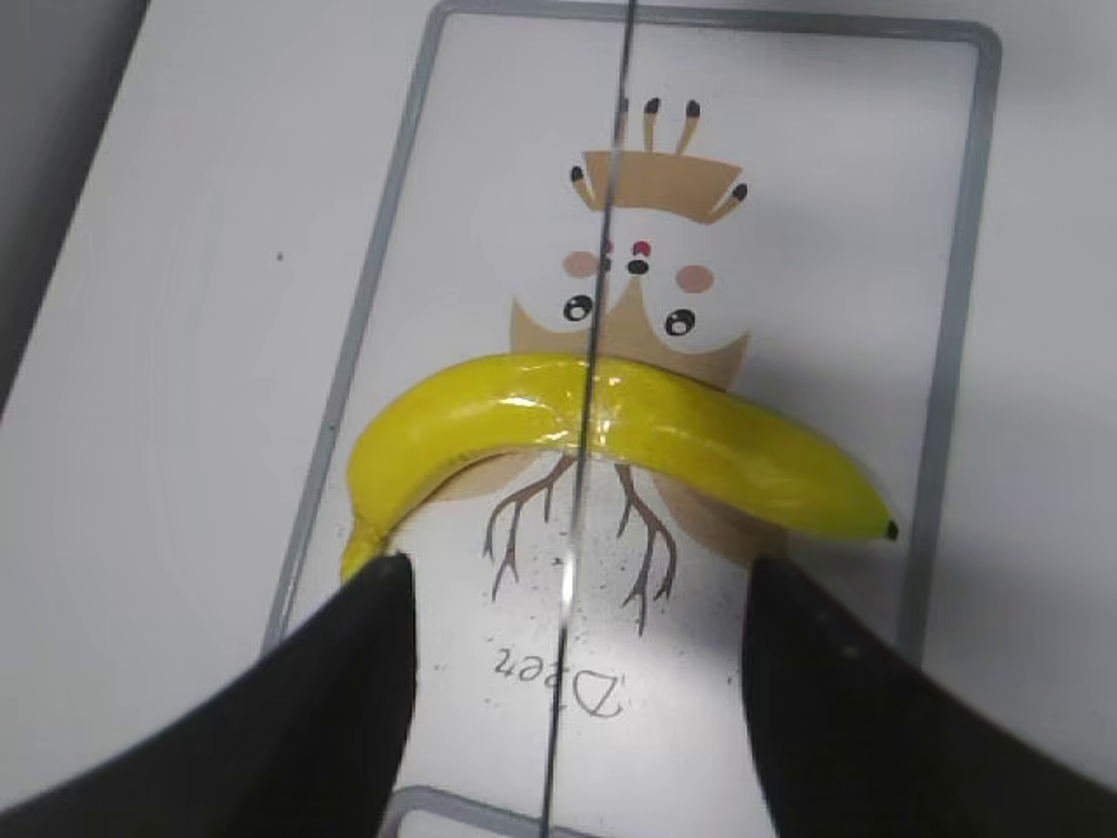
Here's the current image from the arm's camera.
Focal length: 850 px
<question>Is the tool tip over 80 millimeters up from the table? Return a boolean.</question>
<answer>true</answer>
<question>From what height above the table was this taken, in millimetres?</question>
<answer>305 millimeters</answer>
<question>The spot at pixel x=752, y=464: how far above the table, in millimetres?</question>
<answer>36 millimeters</answer>
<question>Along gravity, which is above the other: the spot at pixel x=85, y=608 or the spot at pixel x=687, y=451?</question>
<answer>the spot at pixel x=687, y=451</answer>
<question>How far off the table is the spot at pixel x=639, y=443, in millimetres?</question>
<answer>35 millimeters</answer>
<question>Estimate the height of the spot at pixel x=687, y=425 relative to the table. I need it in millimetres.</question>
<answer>37 millimeters</answer>
